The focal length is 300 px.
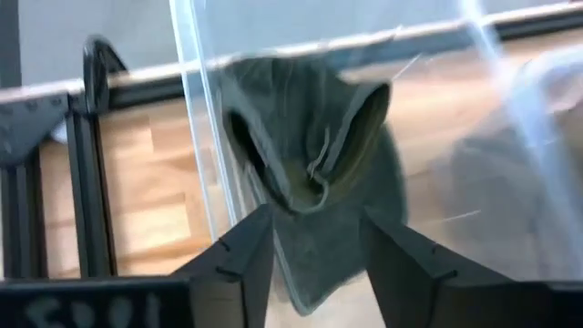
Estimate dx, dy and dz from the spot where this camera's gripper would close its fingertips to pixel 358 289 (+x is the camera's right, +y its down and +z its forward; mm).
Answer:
(49, 94, 162)

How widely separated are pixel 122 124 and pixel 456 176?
0.344m

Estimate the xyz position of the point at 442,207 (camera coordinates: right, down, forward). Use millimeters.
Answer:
(151, 41, 300)

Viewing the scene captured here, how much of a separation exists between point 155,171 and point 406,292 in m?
0.262

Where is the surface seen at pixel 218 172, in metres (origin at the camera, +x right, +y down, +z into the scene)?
(-0.073, 0.006, 0.285)

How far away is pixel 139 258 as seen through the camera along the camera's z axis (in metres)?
0.259

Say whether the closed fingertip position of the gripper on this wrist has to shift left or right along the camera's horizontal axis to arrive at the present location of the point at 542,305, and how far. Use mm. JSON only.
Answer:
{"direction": "right", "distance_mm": 22}

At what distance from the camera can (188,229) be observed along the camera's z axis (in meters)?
0.269

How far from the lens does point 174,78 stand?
0.294 metres

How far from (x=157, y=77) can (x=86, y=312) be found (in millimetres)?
297

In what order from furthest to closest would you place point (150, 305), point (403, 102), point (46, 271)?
point (403, 102) > point (46, 271) > point (150, 305)

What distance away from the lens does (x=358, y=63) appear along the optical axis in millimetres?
333

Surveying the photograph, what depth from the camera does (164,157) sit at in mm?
283

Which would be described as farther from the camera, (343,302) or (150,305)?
(343,302)

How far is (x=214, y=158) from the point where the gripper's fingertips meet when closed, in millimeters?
201

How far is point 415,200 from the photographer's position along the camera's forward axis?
29.9 centimetres

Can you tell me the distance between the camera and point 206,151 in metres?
0.289

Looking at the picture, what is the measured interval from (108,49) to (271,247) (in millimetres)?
286

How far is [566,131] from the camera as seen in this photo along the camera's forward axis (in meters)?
0.209

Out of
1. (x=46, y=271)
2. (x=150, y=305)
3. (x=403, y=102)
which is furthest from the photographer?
(x=403, y=102)

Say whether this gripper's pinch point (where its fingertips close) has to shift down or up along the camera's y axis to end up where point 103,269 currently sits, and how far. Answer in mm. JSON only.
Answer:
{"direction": "down", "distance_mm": 66}

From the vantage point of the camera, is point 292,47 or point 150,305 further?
point 292,47

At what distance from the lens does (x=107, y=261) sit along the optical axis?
0.246m

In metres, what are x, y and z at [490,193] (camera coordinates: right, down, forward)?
(0.205, 0.028, 0.306)

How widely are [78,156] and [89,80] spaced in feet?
0.222

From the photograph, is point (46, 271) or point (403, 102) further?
point (403, 102)

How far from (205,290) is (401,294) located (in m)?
0.055
